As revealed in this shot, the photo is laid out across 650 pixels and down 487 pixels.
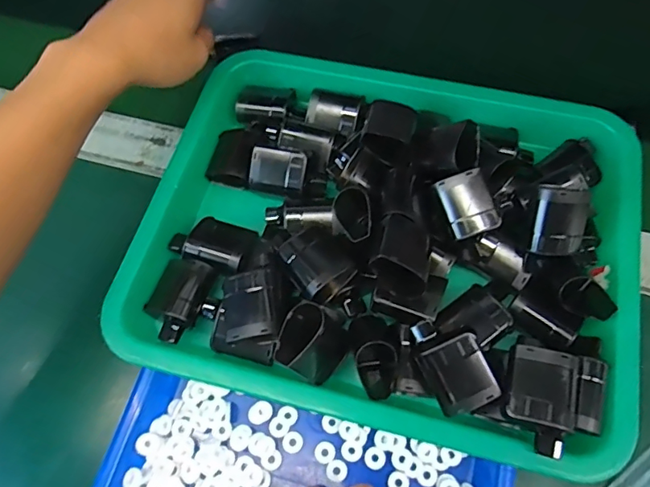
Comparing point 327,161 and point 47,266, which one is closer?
point 327,161

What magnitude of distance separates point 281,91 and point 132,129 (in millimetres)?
150

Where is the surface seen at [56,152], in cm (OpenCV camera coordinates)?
(-16.7, -5.7, 31.5)

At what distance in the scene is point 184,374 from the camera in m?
0.302

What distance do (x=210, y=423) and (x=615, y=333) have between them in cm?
26.7

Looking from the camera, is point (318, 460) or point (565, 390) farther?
point (318, 460)

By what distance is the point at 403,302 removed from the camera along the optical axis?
0.298 metres

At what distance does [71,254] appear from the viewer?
0.413 metres

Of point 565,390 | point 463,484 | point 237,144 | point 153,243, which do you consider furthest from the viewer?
point 237,144

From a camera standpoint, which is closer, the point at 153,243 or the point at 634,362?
the point at 634,362

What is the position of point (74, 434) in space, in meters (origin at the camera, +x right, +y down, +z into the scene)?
(-0.177, 0.135, 0.356)

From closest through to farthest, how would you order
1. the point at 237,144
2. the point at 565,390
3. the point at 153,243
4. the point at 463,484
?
the point at 565,390 → the point at 463,484 → the point at 153,243 → the point at 237,144

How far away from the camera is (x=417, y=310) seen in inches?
11.77

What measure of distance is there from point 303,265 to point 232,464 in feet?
0.460

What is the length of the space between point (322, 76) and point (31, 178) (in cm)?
22.4

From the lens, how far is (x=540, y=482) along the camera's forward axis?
1.100 ft

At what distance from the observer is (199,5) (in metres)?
0.368

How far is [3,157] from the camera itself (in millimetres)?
294

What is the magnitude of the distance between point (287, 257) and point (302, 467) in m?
0.139

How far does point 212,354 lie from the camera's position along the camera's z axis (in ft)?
1.077

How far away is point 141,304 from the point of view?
1.102 ft

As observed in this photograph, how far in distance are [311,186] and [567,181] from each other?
0.175 metres

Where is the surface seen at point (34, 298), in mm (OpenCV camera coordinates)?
(-229, 43, 399)
